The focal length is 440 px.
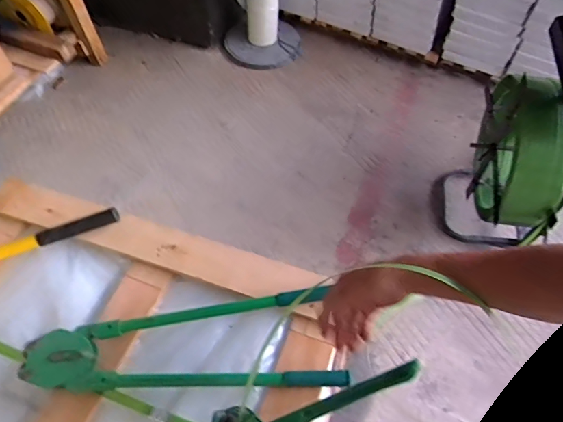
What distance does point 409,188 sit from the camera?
2021 millimetres

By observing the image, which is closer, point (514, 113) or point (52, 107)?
point (514, 113)

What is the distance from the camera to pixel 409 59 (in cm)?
246.3

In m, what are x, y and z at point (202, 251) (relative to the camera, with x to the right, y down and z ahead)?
(-0.148, 0.075, 0.842)

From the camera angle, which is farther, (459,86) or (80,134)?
(459,86)

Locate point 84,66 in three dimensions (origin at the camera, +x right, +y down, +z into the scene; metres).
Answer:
(-1.071, -0.789, 2.423)

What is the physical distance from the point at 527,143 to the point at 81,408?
135.6cm

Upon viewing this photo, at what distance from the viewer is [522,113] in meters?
1.44

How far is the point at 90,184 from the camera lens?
1.98m

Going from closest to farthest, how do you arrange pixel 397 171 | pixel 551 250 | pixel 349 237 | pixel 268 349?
pixel 551 250
pixel 268 349
pixel 349 237
pixel 397 171

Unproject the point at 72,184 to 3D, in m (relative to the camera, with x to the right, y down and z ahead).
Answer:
(-0.922, -0.120, 1.988)

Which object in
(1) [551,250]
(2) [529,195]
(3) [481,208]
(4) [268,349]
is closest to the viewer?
(1) [551,250]

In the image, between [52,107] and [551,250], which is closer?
[551,250]

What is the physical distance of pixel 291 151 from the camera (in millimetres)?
2137

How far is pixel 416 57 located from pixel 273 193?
1.22 metres

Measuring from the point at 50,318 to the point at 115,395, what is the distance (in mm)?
194

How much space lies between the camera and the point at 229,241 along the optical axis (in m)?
1.75

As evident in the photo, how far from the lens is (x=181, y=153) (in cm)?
203.4

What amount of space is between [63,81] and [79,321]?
1.95 meters

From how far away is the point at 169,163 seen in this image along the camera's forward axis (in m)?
1.99

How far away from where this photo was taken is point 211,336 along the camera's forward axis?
79.0 cm

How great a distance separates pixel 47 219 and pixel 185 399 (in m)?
0.47

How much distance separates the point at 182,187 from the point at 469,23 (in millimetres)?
1655
